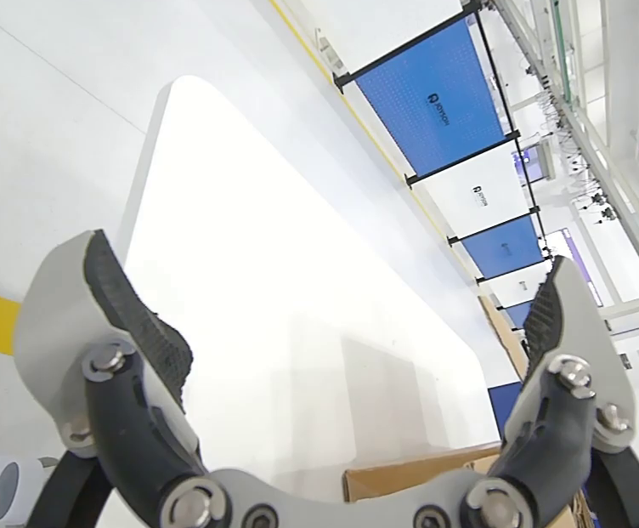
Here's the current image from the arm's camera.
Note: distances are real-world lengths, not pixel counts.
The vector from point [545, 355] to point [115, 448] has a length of three inches.
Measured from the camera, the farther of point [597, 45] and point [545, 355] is point [597, 45].
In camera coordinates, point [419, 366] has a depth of twenty-four inches.
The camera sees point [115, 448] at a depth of three inches.
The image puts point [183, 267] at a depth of ten inches.
